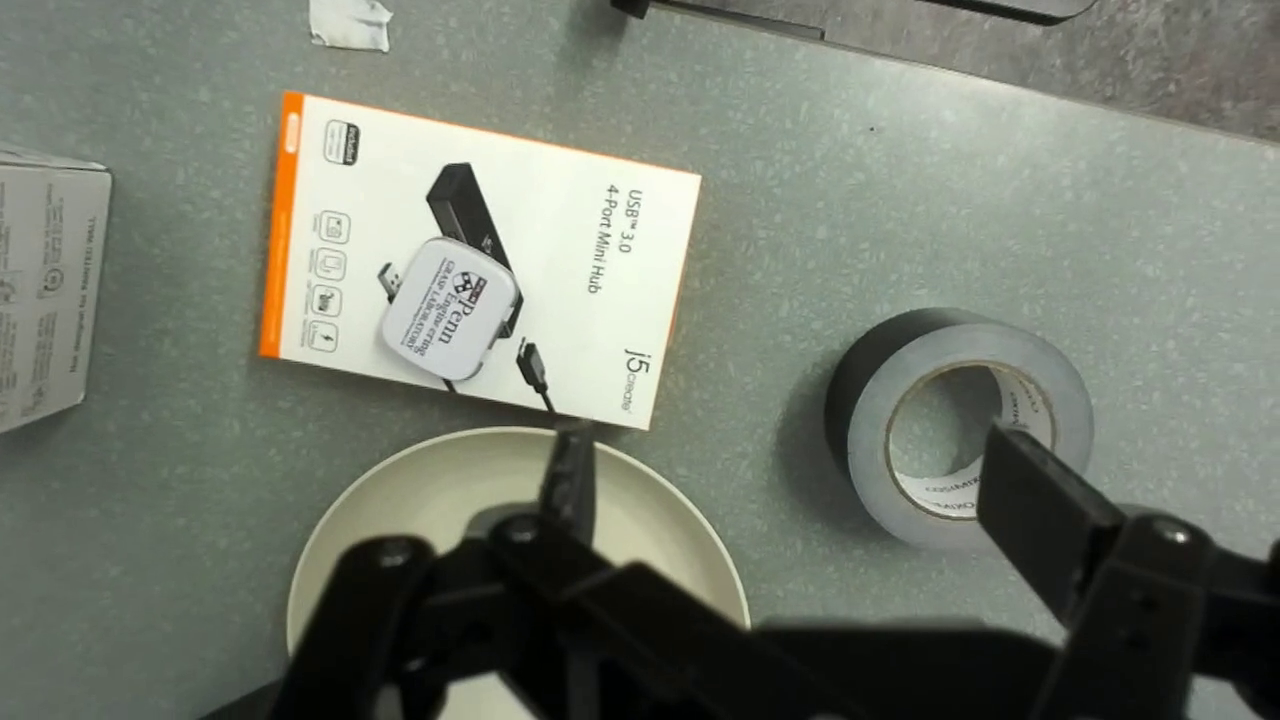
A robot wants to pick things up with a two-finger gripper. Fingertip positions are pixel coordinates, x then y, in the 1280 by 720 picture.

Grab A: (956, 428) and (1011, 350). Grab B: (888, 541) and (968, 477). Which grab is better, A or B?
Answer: B

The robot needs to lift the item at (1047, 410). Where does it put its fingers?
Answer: [[965, 384], [1029, 310]]

